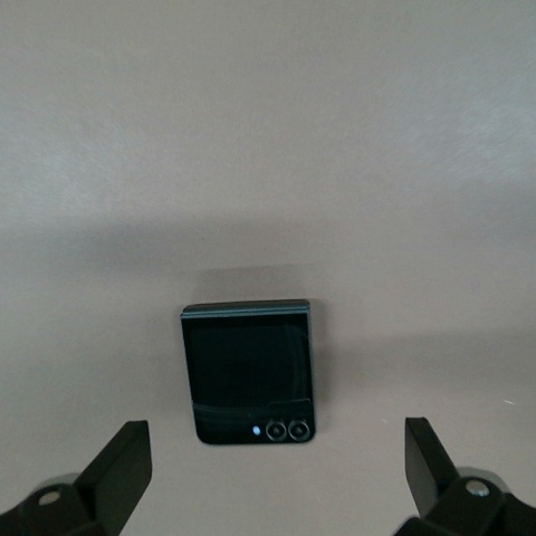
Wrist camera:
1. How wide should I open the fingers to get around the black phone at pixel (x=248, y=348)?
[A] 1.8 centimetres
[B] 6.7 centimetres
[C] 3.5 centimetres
[B] 6.7 centimetres
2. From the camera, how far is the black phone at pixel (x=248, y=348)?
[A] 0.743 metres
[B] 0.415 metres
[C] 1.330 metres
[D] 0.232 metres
[D] 0.232 metres
